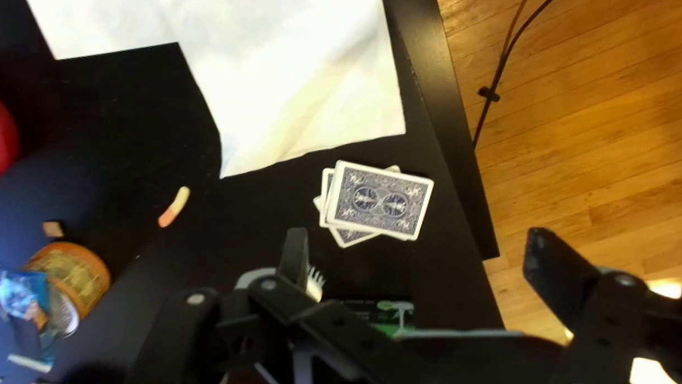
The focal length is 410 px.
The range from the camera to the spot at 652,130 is 109.0 centimetres.
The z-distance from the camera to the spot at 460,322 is 46.9 centimetres.
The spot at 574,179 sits 117.4 centimetres from the camera.
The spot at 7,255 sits 47.5 centimetres from the camera.
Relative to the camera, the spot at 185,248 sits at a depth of 45.1 centimetres.
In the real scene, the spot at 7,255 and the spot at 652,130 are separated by 138.8 centimetres, point to point.
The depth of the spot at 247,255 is 44.8 centimetres.
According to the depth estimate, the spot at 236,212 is 42.2 centimetres from the camera.
